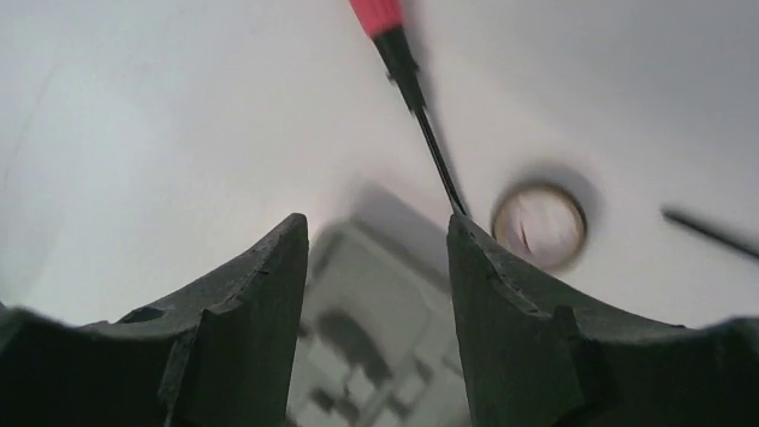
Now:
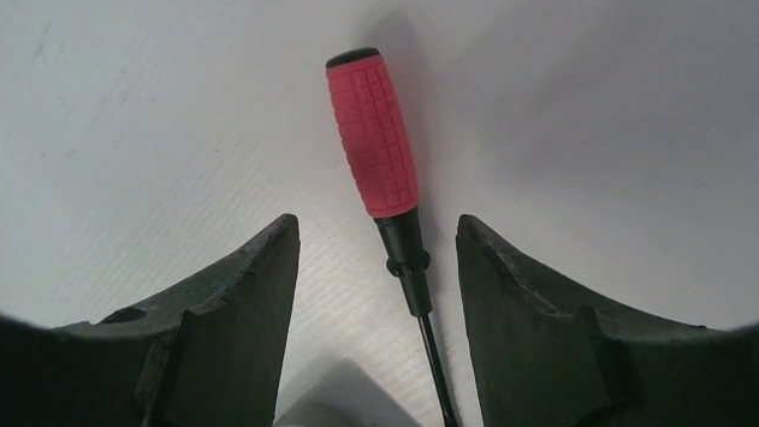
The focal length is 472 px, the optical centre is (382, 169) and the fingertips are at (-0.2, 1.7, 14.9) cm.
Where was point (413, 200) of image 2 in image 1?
[398, 19]
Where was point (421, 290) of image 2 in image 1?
[414, 87]
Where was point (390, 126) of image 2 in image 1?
out of view
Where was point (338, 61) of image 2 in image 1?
out of view
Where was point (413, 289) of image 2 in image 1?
[408, 88]
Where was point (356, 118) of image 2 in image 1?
out of view
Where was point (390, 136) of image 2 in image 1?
out of view
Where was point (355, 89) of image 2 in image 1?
out of view
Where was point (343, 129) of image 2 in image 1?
out of view
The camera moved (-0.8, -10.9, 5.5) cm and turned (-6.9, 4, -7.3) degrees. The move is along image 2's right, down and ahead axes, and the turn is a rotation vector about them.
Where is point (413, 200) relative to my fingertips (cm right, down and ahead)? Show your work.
Same point in image 1: (398, 19)
Lens distortion: small
Without the rotation = (398, 19) rotated by (6.9, -4, 7.3) degrees = (389, -45)
Shift in y = -45 - 200 = -245 px
Pixels from centre = -45 - 169 = -214 px
Depth = (focal length × move down - pixels from centre × move ahead) / shift = (472 × (-10.9) - (-214) × 5.5) / (-245) = (-5144.8 - (-1177)) / (-245) = -3967.8 / (-245) = 16.2 cm
Right of the camera = (x - centre x) × depth / focal length = (413 - 382) × 16.2 / 472 = 1.1 cm
Down from the camera = (y - centre y) × depth / focal length = (200 - 169) × 16.2 / 472 = 1.1 cm
From the fingertips = (right, down, depth) - fingertips = (1.1, 1.1, 16.2) - (-0.2, 1.7, 14.9) = (1.3, -0.6, 1.3) cm
Between the fingers? maybe
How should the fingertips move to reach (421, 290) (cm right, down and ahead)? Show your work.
Same point in image 1: (414, 87)
Lens distortion: small
Without the rotation = (414, 87) rotated by (6.9, -4, 7.3) degrees = (396, 30)
Shift in y = 30 - 290 = -260 px
Pixels from centre = 30 - 169 = -139 px
Depth = (focal length × move down - pixels from centre × move ahead) / shift = (472 × (-10.9) - (-139) × 5.5) / (-260) = (-5144.8 - (-764.5)) / (-260) = -4380.3 / (-260) = 16.8 cm
Right of the camera = (x - centre x) × depth / focal length = (421 - 382) × 16.8 / 472 = 1.4 cm
Down from the camera = (y - centre y) × depth / focal length = (290 - 169) × 16.8 / 472 = 4.3 cm
From the fingertips = (right, down, depth) - fingertips = (1.4, 4.3, 16.8) - (-0.2, 1.7, 14.9) = (1.6, 2.6, 1.9) cm
Between the fingers? no
